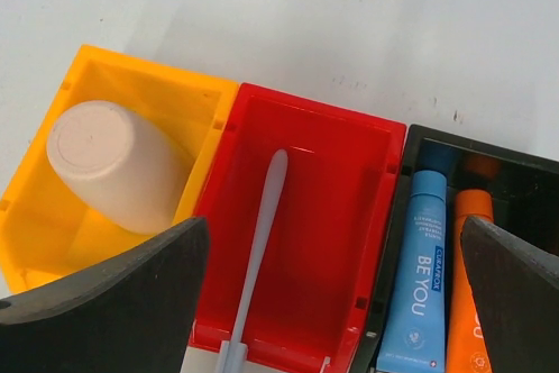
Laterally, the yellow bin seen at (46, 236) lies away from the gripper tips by 20.9 centimetres left.
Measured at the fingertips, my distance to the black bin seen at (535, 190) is 22.7 centimetres.
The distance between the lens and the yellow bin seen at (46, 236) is 31.4 centimetres.
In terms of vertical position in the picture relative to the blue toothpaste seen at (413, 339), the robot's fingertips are further up.
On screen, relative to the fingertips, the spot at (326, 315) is lower.
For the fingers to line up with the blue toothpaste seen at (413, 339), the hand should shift 5.2 centimetres right.
